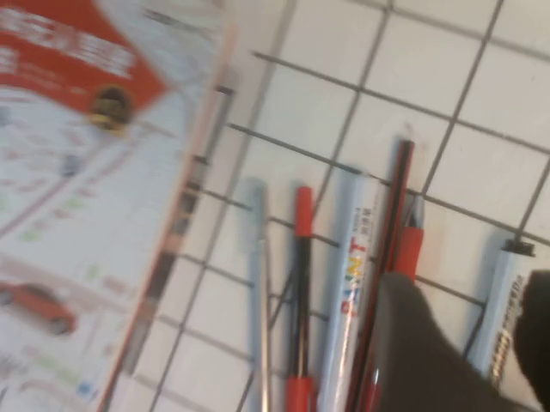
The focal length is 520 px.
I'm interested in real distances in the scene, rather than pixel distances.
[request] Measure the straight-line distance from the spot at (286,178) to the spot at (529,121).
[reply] Looks like 0.120 m.
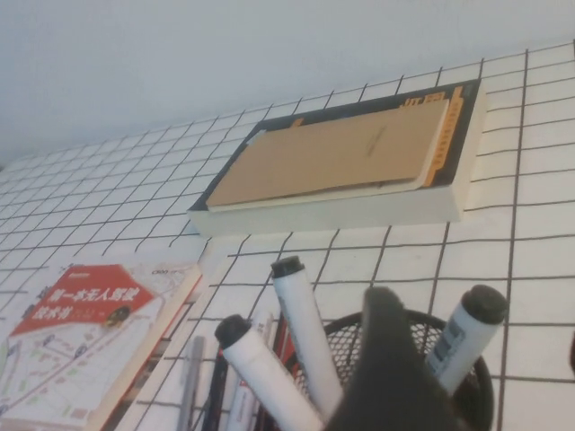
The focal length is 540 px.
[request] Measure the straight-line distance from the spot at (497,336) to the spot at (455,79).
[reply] Looks like 0.392 m.
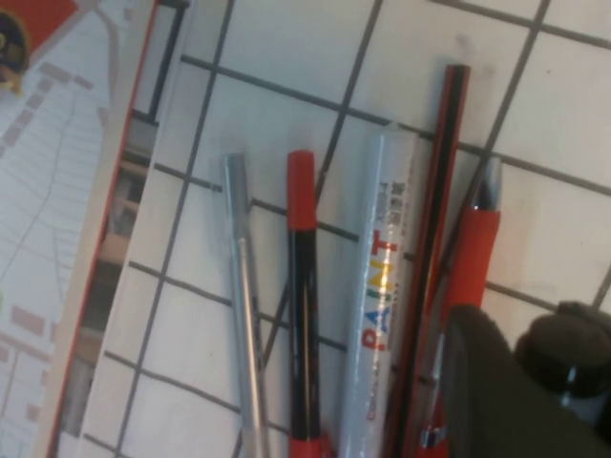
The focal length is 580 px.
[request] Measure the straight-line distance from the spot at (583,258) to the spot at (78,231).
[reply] Looks like 0.168 m.
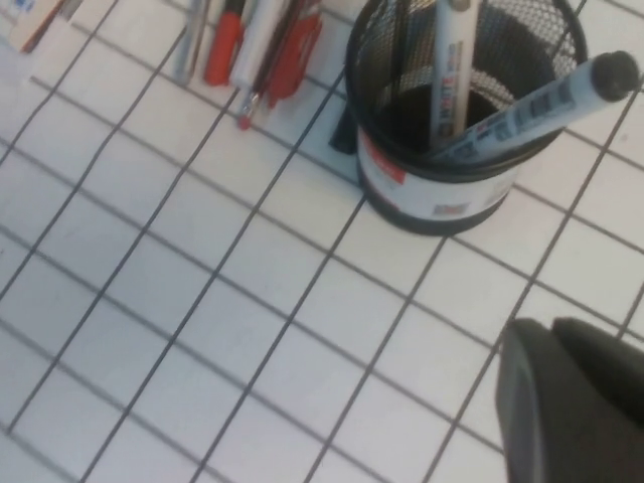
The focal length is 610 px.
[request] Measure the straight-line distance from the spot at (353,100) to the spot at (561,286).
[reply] Looks like 0.151 m.
